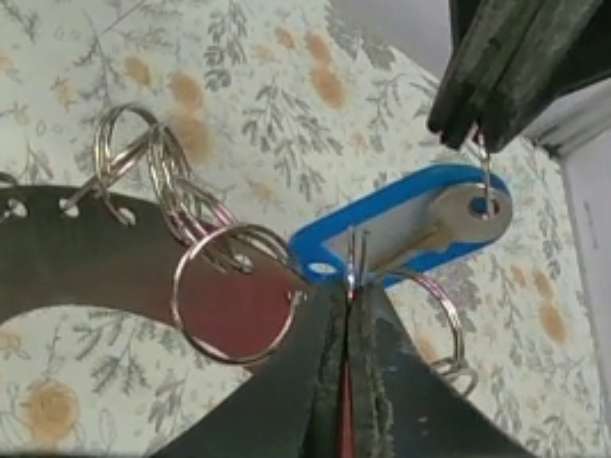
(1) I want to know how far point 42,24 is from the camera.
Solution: Around 57.2 centimetres.
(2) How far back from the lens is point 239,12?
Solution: I'd estimate 71.9 centimetres.
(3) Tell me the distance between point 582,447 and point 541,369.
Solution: Estimated: 7.5 centimetres.
